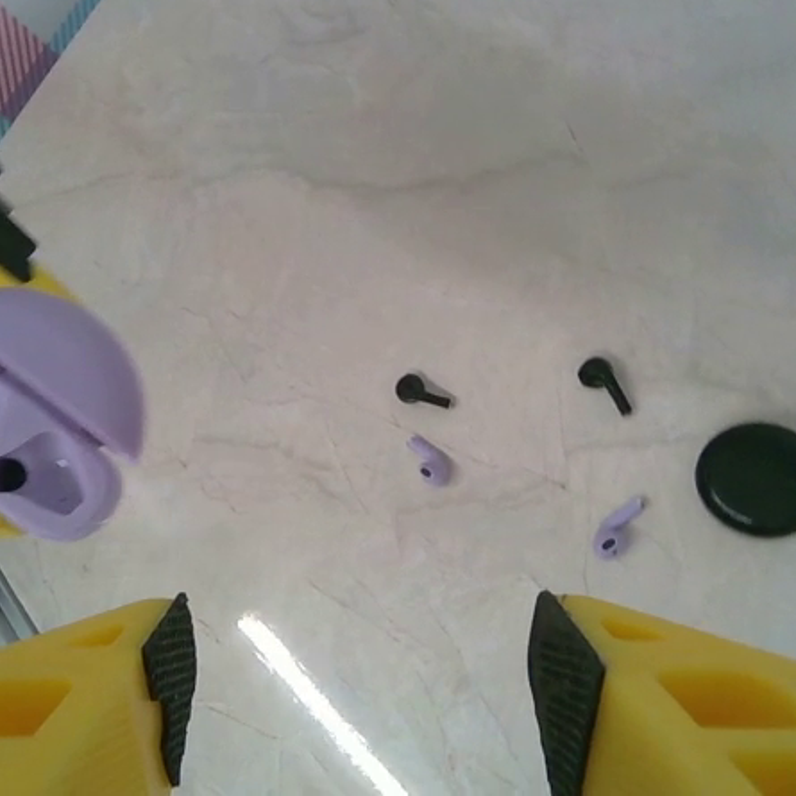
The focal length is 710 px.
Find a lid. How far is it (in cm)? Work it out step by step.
Position in the image: (761, 474)
Edge pixels: (762, 424), (762, 535)
Span in pixels = 535 - 424 = 111 px
Real span ≈ 4.6 cm
Distance from the camera = focal length × real span / span in pixels = 710 × 4.6 / 111 = 29.4 cm
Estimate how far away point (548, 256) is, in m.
0.384
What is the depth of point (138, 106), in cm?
59.7
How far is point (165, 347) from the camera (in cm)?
49.2
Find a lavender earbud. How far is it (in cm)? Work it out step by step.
Position in the image: (435, 469)
Edge pixels: (409, 440), (449, 480)
Span in pixels = √((449 - 409)² + (480 - 440)²) = 57 px
Real span ≈ 3.0 cm
Distance from the camera = focal length × real span / span in pixels = 710 × 3.0 / 57 = 37.4 cm
